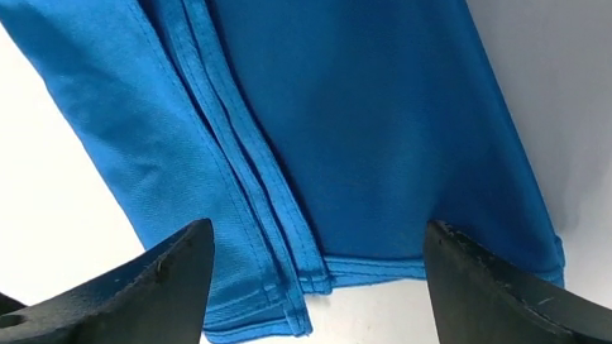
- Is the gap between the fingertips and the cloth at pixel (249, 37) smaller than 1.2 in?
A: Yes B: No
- B
